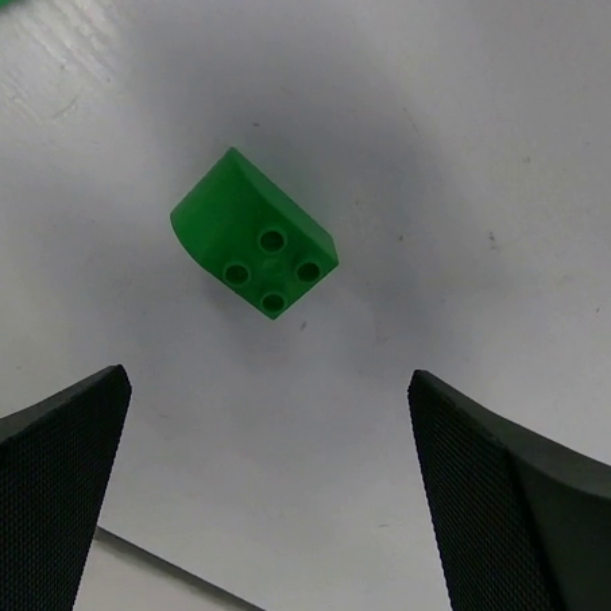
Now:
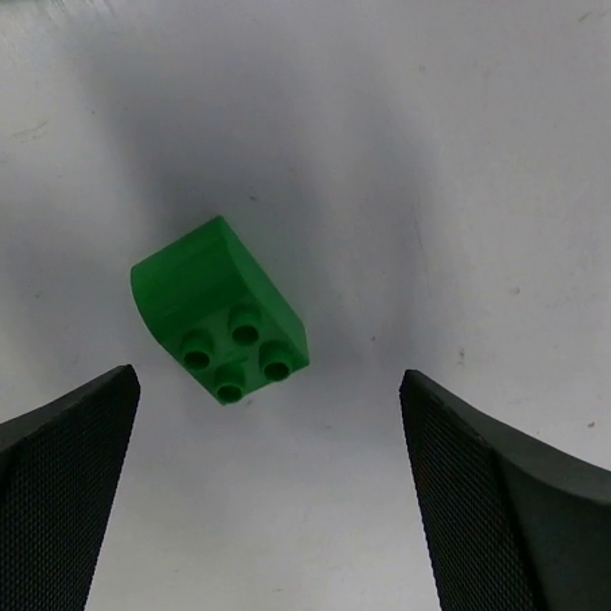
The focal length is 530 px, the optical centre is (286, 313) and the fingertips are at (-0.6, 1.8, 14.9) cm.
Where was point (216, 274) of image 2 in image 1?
[240, 201]
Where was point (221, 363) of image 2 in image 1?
[260, 277]
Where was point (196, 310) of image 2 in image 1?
[229, 235]
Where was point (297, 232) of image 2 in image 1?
[303, 149]
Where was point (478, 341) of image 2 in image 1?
[503, 222]
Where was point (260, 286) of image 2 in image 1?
[282, 204]
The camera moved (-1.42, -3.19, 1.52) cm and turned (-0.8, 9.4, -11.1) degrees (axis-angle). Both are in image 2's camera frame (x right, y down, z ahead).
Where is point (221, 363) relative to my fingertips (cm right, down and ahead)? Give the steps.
In image 1: (260, 277)
Lens distortion: small
With the camera's turn undone = (260, 277) rotated by (0.8, -9.4, 11.1) degrees = (180, 256)
Parallax in y = 256 − 363 = -107 px
Pixels from centre = 256 − 313 = -57 px
Depth = (focal length × move down − pixels from centre × move ahead) ÷ parallax = (530 × (-3.19) − (-57) × 1.52) ÷ (-107) = (-1690.7 − (-86.64)) ÷ (-107) = -1604.06 ÷ (-107) = 15.0 cm
Right of the camera = (x − centre x) × depth ÷ focal length = (221 − 286) × 15.0 ÷ 530 = -1.8 cm
Down from the camera = (y − centre y) × depth ÷ focal length = (363 − 313) × 15.0 ÷ 530 = 1.4 cm
Offset = (right, down, depth) − fingertips = (-1.8, 1.4, 15.0) − (-0.6, 1.8, 14.9) = (-1.2, -0.4, 0.1) cm
Between the fingers? yes
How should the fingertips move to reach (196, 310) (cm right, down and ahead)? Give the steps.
In image 1: (229, 235)
Lens distortion: small
With the camera's turn undone = (229, 235) rotated by (0.8, -9.4, 11.1) degrees = (157, 207)
Parallax in y = 207 − 310 = -103 px
Pixels from centre = 207 − 313 = -106 px
Depth = (focal length × move down − pixels from centre × move ahead) ÷ parallax = (530 × (-3.19) − (-106) × 1.52) ÷ (-103) = (-1690.7 − (-161.12)) ÷ (-103) = -1529.58 ÷ (-103) = 14.9 cm
Right of the camera = (x − centre x) × depth ÷ focal length = (196 − 286) × 14.9 ÷ 530 = -2.5 cm
Down from the camera = (y − centre y) × depth ÷ focal length = (310 − 313) × 14.9 ÷ 530 = -0.1 cm
Offset = (right, down, depth) − fingertips = (-2.5, -0.1, 14.9) − (-0.6, 1.8, 14.9) = (-1.9, -1.9, 0.0) cm
Between the fingers? maybe
